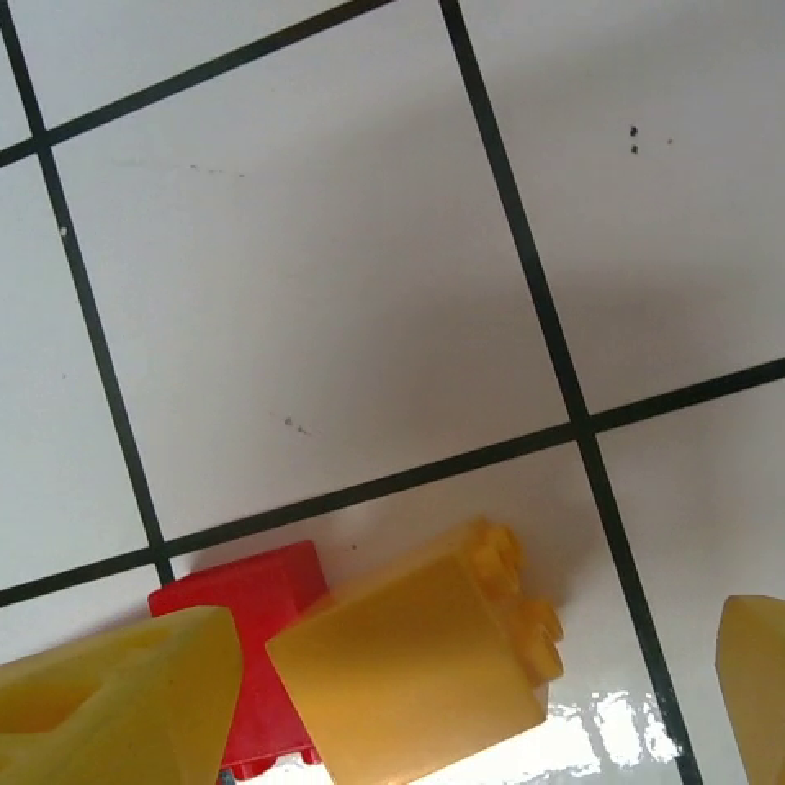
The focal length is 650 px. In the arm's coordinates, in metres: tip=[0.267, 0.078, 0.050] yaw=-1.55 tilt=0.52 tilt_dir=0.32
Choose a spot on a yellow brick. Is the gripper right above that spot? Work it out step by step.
Yellow brick: pixel (421, 671)
Spot straight below the gripper: (486, 613)
Gap right in the picture ~ -0.011 m
Gap up in the picture ~ -0.010 m
Picture right, in the arm's axes = (cos(yaw), sin(yaw)) = (cos(-1.55), sin(-1.55)) = (0.021, -1.000)
Picture up, in the arm's axes = (-sin(yaw), cos(yaw)) = (1.000, 0.021)
Move = gap right * picture right + gap up * picture up = -0.011 * (0.021, -1.000) + (-0.010) * (1.000, 0.021) = (-0.010, 0.011) m
New position = tip + move = (0.267, 0.078) + (-0.010, 0.011) = (0.257, 0.089) m
Length of the move = sqrt((-0.010)**2 + 0.011**2) = 0.015 m
Lined up (within 0.02 m)? 0.015 < 0.02, so yes
